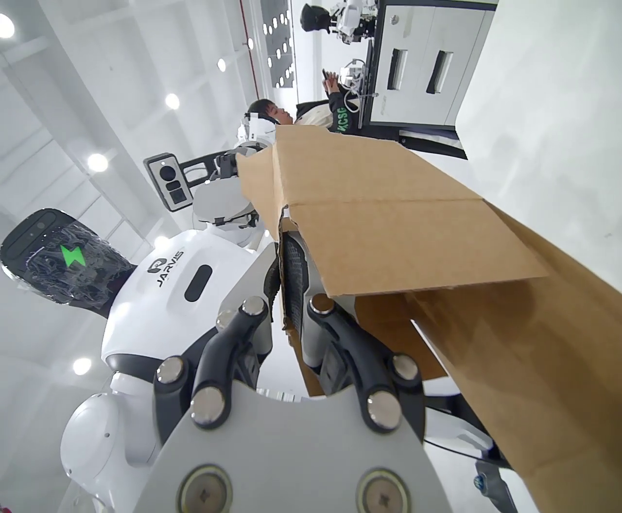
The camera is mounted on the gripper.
### Can you tell how far pixel 203,84 is from the camera?
Options: 418.2 centimeters | 273.1 centimeters | 178.3 centimeters | 116.5 centimeters
418.2 centimeters

### What is the depth value of pixel 185,376?
Options: 6.9 centimeters | 12.7 centimeters | 42.9 centimeters | 23.4 centimeters
6.9 centimeters

### How far into the scene is pixel 190,423, counting from the camera?
Options: 3.0 centimeters | 5.6 centimeters | 1.6 centimeters | 0.9 centimeters
5.6 centimeters

### What is the distance between pixel 203,84 and pixel 177,260, measured point to point?
Options: 356.2 centimeters | 512.0 centimeters
512.0 centimeters

